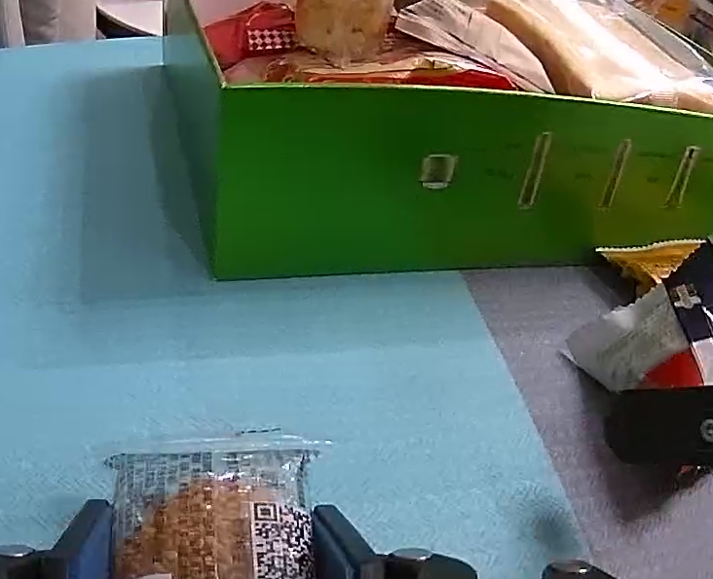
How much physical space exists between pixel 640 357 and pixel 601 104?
8.6 centimetres

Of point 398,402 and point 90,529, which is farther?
point 398,402

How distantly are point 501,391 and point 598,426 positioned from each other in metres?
0.032

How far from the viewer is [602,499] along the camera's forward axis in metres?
0.188

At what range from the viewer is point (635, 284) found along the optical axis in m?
0.277

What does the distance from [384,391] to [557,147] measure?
104 mm

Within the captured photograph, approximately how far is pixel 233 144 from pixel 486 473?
0.115 metres

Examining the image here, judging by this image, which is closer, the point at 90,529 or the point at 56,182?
the point at 90,529

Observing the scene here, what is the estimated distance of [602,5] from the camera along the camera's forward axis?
1.115 ft

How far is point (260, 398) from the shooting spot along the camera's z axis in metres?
0.198

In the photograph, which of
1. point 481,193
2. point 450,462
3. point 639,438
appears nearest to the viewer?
point 639,438

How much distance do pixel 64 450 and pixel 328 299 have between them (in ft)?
0.326

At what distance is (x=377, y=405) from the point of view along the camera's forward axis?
0.665ft

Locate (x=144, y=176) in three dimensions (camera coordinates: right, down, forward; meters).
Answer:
(-0.083, -0.046, 0.281)

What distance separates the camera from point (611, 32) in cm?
31.1

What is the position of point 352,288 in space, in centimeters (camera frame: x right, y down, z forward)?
(-0.1, 0.0, 24.3)

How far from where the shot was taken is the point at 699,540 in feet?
0.596

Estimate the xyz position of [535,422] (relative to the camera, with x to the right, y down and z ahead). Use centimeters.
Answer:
(5.3, 3.8, 20.8)

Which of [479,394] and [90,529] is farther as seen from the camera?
[479,394]

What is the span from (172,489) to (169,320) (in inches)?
3.32

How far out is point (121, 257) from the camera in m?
0.237

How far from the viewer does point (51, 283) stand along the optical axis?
0.725 feet

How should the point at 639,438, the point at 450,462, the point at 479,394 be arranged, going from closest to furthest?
the point at 639,438, the point at 450,462, the point at 479,394
